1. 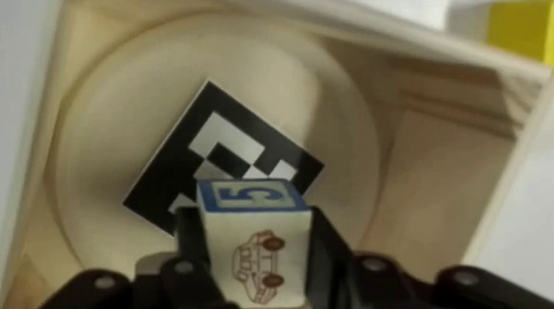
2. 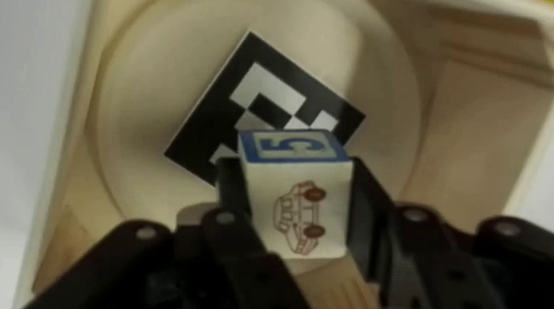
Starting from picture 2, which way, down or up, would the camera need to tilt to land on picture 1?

up

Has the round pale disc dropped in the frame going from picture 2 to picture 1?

yes

